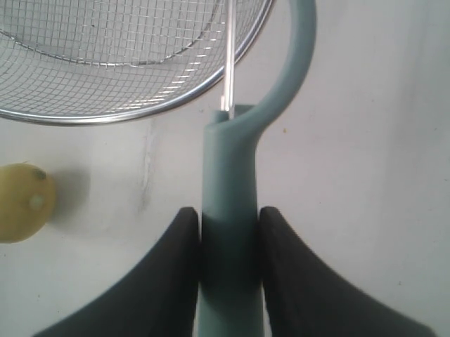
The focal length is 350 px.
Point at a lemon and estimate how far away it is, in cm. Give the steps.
Position in the image: (27, 187)
Edge pixels: (28, 164), (28, 237)
Apparent span = 237 - 164 = 73 px
Physical span ≈ 5.7 cm
Distance from the camera = focal length × physical span / apparent span = 350 × 5.7 / 73 = 27.3 cm
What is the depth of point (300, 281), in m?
0.07
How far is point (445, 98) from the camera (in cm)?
23.5
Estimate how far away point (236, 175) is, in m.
0.10
